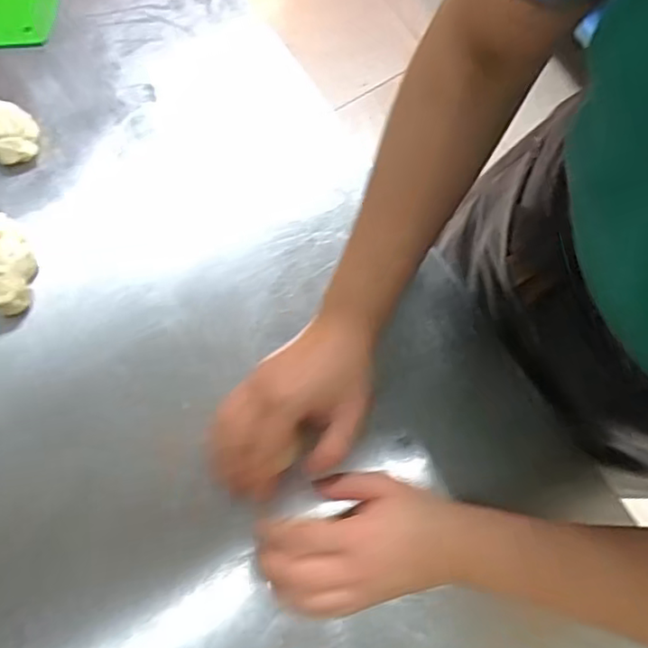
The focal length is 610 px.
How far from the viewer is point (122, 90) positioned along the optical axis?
537mm

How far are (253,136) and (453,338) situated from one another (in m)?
1.226

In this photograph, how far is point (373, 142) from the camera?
5.459ft

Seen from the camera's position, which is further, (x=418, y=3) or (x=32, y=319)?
(x=418, y=3)

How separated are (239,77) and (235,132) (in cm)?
13.8

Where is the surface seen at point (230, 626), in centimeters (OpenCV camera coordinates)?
(-6.8, 21.8, 44.0)

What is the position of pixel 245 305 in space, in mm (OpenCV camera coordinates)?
(-65, -16, 494)

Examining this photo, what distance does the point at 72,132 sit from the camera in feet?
1.701

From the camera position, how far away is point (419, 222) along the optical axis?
41.0 centimetres

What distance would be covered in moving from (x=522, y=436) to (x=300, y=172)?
1314mm

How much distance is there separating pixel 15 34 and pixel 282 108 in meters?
1.088

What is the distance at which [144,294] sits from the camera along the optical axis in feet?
1.604

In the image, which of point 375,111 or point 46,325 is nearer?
point 46,325

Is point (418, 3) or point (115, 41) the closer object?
point (115, 41)

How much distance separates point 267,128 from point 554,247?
1.311 metres

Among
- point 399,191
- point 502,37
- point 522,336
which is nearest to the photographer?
point 502,37

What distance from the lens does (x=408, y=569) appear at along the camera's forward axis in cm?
40.3

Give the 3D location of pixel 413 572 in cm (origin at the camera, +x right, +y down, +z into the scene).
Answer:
(5.8, 16.3, 40.4)

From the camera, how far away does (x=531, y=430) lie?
1.590ft

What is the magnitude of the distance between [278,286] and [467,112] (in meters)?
0.203

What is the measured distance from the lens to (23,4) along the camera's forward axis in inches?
21.24

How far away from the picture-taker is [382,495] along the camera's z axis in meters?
0.433

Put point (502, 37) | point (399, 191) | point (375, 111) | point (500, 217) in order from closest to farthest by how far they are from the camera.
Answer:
1. point (502, 37)
2. point (399, 191)
3. point (500, 217)
4. point (375, 111)
